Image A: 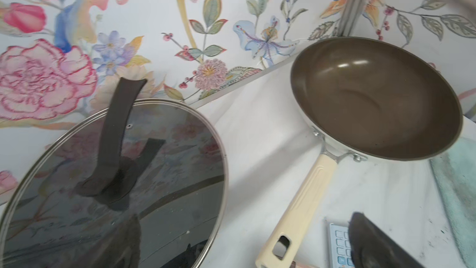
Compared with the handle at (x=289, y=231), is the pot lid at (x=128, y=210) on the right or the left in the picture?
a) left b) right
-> a
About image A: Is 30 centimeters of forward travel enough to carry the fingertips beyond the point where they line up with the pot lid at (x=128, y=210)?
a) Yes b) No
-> a
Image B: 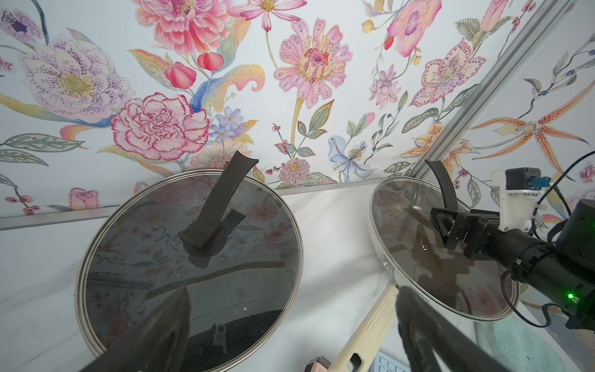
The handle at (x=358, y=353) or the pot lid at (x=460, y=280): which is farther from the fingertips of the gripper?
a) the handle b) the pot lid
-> b
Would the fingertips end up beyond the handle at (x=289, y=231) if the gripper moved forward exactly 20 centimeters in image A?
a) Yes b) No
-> a
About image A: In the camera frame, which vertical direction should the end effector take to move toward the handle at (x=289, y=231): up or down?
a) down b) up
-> a
